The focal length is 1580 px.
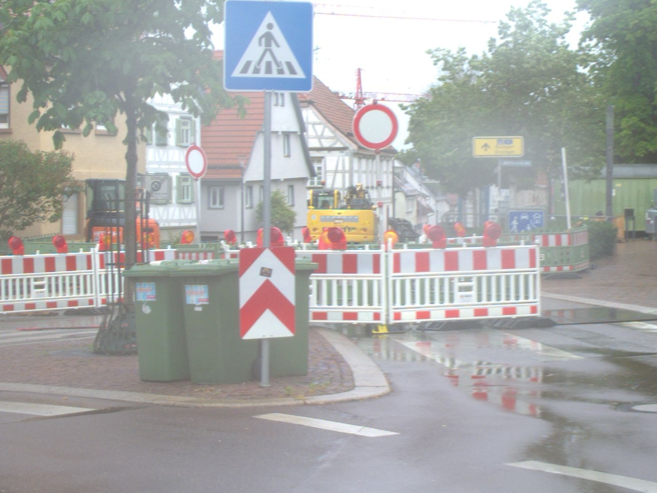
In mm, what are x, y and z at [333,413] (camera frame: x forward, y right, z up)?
(12692, 39, -1332)

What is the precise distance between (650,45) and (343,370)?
4833 centimetres

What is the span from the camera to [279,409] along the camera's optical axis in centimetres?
2014

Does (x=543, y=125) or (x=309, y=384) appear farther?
(x=543, y=125)

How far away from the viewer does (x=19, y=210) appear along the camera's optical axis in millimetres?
35146

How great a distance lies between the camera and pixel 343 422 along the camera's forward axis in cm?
1300

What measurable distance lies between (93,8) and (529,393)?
787 centimetres

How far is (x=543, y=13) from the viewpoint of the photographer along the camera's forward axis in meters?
40.2

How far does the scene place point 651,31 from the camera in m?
58.4

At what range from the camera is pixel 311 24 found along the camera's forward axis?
12972 mm

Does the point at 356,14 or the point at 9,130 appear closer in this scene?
the point at 356,14

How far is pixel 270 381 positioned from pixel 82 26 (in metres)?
5.81

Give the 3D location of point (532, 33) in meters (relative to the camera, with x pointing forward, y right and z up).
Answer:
(40.19, 5.19, 5.37)

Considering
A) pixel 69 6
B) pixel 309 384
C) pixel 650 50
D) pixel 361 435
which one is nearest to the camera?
pixel 361 435

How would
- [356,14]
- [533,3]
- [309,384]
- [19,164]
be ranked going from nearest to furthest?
[356,14], [309,384], [19,164], [533,3]

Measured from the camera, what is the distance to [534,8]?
40.1 meters

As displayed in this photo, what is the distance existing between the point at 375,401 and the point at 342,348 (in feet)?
1.68

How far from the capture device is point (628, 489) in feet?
28.4

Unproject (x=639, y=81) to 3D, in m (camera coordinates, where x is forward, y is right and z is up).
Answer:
(60.69, 11.93, 6.27)

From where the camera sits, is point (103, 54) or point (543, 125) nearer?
point (103, 54)

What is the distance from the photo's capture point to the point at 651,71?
199ft

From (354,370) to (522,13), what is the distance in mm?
28505

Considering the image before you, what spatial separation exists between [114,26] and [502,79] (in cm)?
2593
